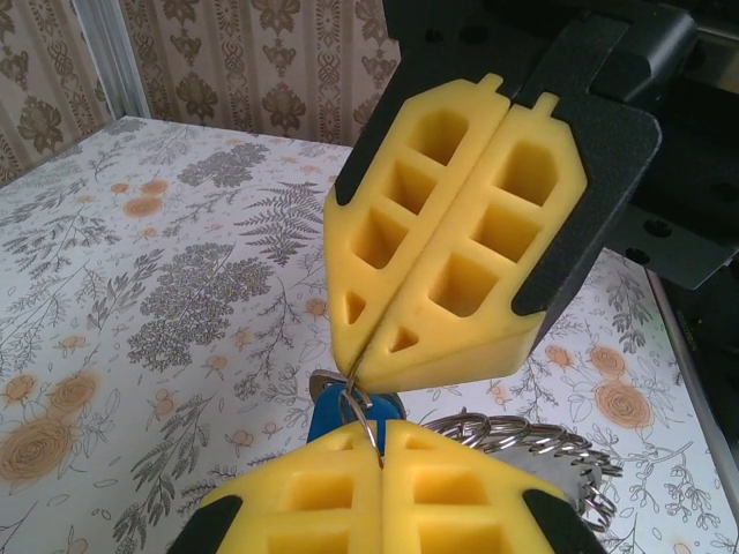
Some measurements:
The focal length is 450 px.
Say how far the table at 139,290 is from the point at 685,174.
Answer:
Approximately 41 cm
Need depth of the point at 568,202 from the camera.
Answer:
Approximately 8 cm
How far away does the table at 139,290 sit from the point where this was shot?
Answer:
Approximately 39 cm
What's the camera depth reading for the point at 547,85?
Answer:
Approximately 8 cm
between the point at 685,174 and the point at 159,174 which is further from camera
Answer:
The point at 159,174
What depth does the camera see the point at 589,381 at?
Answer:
Approximately 34 cm
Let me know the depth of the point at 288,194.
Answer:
Approximately 52 cm
